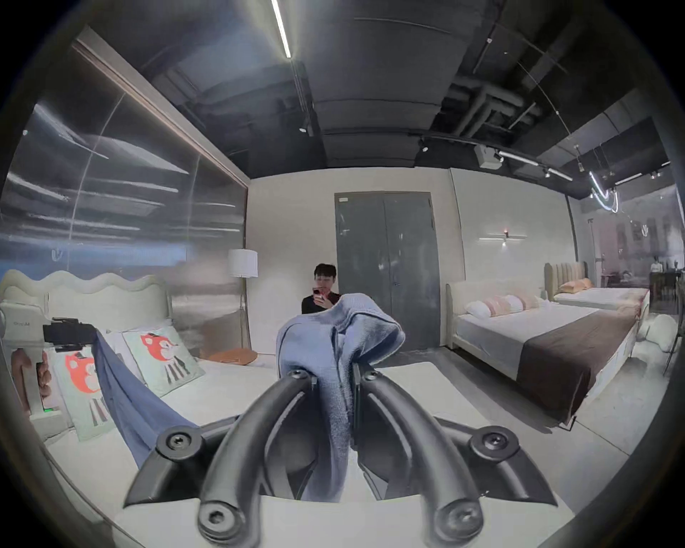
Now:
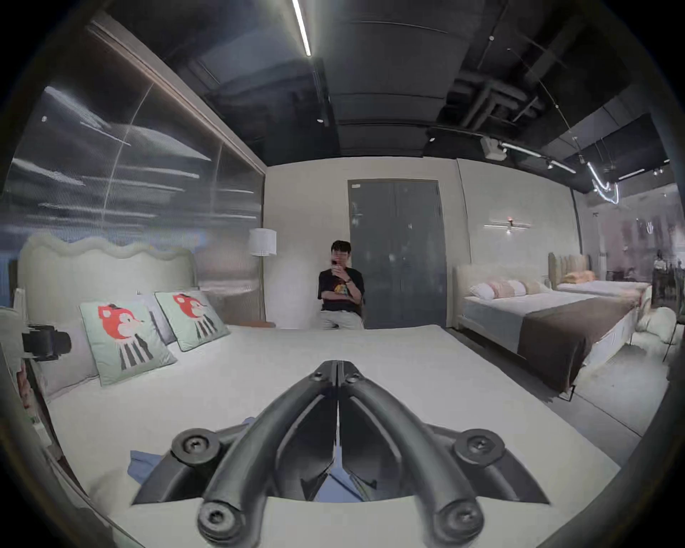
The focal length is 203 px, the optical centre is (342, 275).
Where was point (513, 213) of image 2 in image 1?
[508, 224]
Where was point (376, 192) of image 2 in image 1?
[365, 205]
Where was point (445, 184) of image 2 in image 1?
[438, 196]
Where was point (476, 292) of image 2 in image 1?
[471, 309]
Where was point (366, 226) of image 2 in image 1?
[354, 241]
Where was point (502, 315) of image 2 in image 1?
[501, 339]
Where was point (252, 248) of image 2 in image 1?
[232, 269]
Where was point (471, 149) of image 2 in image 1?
[465, 158]
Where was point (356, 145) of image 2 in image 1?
[343, 155]
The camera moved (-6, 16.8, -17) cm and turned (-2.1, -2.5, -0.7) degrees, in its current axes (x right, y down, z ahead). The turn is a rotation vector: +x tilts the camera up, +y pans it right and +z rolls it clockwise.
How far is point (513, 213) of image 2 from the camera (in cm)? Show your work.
Match in image 1: (508, 224)
Lens distortion: too large to triangulate
Depth by eye ≈ 265.2 cm
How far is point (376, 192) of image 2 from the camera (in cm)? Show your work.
Match in image 1: (365, 205)
Lens distortion: small
Without the rotation = (365, 205) rotated by (2.1, 2.5, 0.7) degrees = (375, 196)
Parallax in y = 196 − 192 = 4 px, too small to triangulate
Depth by eye ≈ 288.8 cm
